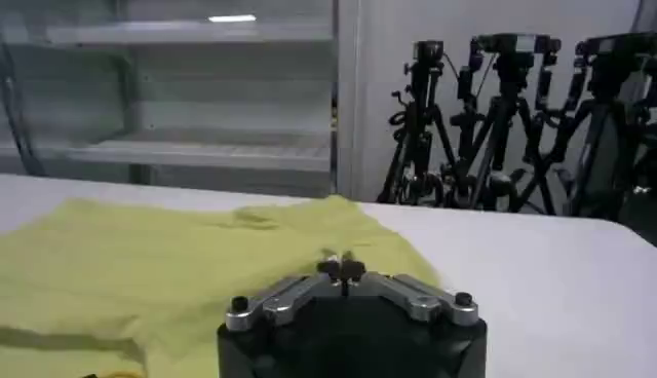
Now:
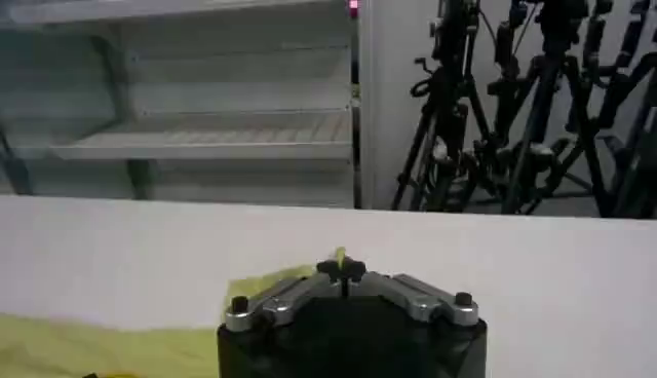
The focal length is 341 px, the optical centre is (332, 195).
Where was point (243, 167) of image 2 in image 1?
[237, 180]
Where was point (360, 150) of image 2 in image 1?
[337, 168]
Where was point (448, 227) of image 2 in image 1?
[382, 213]
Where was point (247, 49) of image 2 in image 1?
[248, 76]
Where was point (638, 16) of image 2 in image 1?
[579, 70]
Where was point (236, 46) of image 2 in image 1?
[239, 72]
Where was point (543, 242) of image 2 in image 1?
[448, 225]
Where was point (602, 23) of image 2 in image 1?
[548, 73]
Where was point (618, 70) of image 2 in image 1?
[566, 113]
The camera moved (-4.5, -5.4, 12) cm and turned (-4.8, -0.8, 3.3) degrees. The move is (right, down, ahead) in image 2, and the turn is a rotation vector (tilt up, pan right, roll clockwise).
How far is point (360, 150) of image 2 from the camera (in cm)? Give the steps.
In image 1: (337, 168)
Lens distortion: small
Corrected for the turn = (337, 168) rotated by (4.8, 0.8, -3.3) degrees = (339, 139)
Shift in x = 339 - 360 = -21 px
Pixels from centre = 339 - 332 = 7 px
Depth = (focal length · move right - pixels from centre · move ahead) / shift = (341 · (-4.5) - 7 · 12) / (-21) = (-1534.5 - 84) / (-21) = -1618.5 / (-21) = 77.1 cm
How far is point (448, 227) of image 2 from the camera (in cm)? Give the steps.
In image 1: (382, 213)
Lens distortion: small
Corrected for the turn = (382, 213) rotated by (4.8, 0.8, -3.3) degrees = (387, 181)
Shift in x = 387 - 448 = -61 px
Pixels from centre = 387 - 332 = 55 px
Depth = (focal length · move right - pixels from centre · move ahead) / shift = (341 · (-4.5) - 55 · 12) / (-61) = (-1534.5 - 660) / (-61) = -2194.5 / (-61) = 36.0 cm
